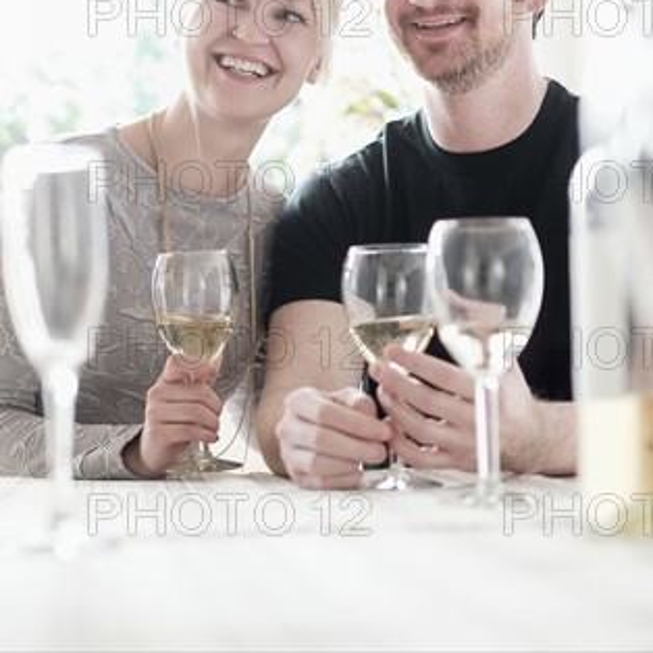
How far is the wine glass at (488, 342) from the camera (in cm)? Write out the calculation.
Edge pixels: (484, 217), (484, 503)
True size: about 21.5 cm
Size in pixels = 503 - 217 = 286 px
Focal length: about 1510 px
Depth = focal length * true size / size in pixels = 1510 * 21.5 / 286 = 113.5 cm
